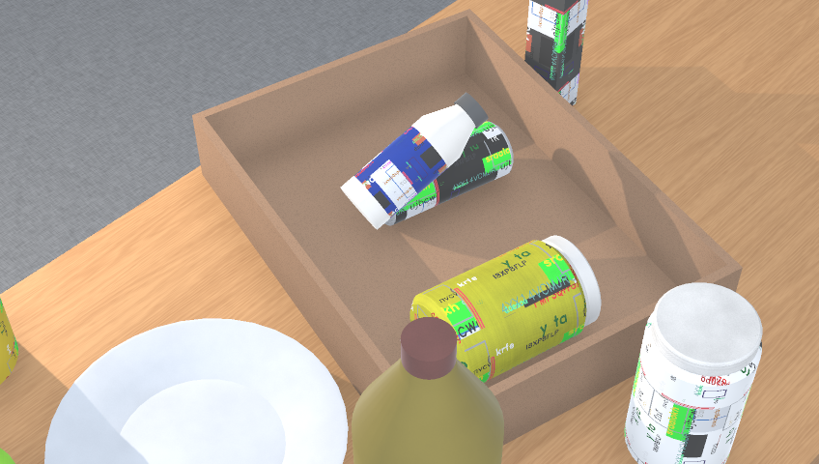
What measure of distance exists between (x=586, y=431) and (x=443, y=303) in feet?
0.509

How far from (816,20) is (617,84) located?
0.812ft

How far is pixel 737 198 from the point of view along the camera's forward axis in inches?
46.35

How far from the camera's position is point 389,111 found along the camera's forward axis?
1257 mm

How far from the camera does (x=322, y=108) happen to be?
1.219 metres

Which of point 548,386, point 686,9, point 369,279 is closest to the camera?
point 548,386

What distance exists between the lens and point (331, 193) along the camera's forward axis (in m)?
1.179

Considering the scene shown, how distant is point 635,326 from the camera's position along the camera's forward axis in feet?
3.229

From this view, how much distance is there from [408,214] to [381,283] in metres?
0.071

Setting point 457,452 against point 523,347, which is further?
point 523,347

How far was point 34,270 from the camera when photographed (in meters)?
1.923

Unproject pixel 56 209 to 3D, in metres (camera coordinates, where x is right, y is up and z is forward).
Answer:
(-0.560, 0.036, 2.010)

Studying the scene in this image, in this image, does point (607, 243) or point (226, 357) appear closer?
point (226, 357)

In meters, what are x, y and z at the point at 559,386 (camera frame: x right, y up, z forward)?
(0.116, -0.119, 0.981)

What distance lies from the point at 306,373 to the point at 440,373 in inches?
14.37

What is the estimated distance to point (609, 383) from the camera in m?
1.025

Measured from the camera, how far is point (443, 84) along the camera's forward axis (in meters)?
1.285
